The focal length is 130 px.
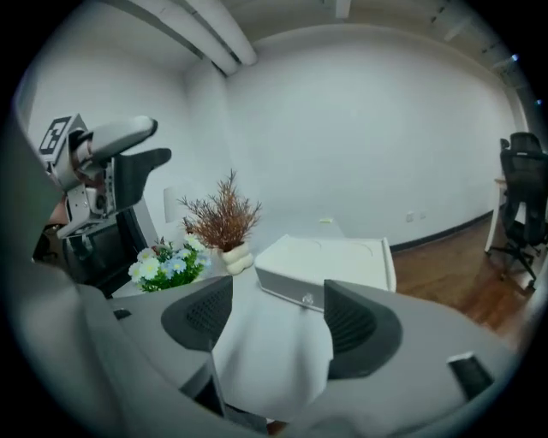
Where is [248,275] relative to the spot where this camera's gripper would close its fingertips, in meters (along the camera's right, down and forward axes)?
(-0.069, 0.116, 0.237)

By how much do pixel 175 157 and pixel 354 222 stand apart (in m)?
1.655

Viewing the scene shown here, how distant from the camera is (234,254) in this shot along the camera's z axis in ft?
1.158

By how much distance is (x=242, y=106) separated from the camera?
1.046 meters

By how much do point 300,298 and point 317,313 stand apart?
0.128 ft

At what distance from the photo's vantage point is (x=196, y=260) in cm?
24.1

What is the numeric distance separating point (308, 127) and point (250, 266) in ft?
3.795

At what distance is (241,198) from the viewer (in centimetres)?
108.8

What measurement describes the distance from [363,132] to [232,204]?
4.008 ft

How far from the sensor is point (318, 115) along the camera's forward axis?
0.914 meters

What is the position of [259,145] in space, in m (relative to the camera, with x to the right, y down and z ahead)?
(-0.146, -0.665, 1.123)

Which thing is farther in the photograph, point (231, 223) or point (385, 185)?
point (385, 185)

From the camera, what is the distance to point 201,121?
0.980m

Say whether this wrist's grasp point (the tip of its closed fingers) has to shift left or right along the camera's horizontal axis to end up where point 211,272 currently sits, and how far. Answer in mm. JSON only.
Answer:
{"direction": "left", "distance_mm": 213}

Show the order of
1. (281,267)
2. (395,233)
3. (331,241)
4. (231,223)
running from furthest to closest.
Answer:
(395,233) > (231,223) > (331,241) > (281,267)

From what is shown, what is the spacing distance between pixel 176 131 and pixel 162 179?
50.4cm

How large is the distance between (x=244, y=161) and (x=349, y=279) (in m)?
1.245

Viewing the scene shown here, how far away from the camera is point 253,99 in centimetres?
100.2

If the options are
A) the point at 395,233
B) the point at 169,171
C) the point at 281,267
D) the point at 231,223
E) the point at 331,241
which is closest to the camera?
the point at 281,267

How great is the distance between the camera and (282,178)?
1150mm

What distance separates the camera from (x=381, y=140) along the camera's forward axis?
0.826 metres

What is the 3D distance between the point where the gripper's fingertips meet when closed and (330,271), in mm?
128

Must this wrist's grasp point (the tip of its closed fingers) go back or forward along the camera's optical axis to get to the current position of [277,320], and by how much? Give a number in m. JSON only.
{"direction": "forward", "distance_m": 0.083}

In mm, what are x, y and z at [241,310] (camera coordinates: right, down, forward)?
(-70, 194, 225)

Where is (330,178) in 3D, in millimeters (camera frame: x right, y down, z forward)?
(473, -329, 1043)

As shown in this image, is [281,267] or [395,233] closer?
[281,267]

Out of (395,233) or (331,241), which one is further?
(395,233)
